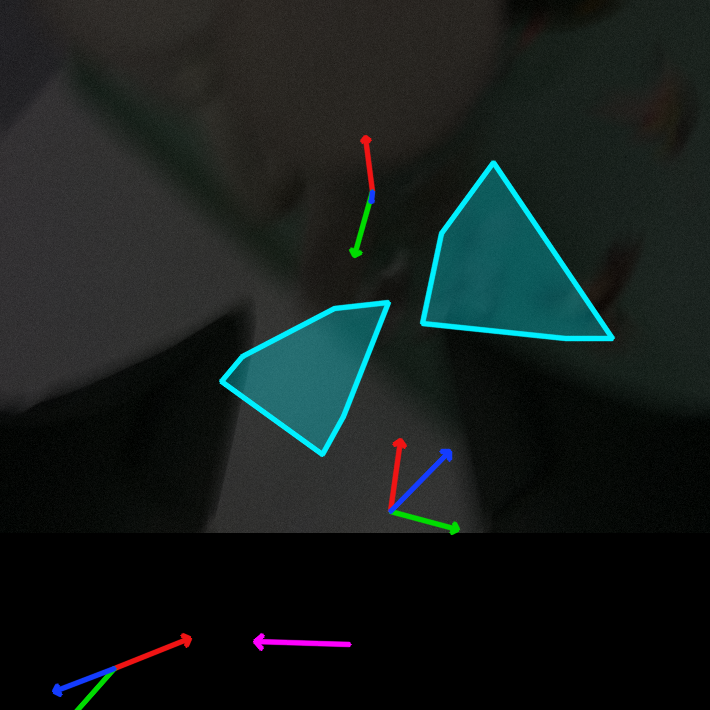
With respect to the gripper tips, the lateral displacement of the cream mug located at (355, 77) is 4 mm to the right.
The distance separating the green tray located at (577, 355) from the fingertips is 152 mm.
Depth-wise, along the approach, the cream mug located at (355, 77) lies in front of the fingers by 20 mm.
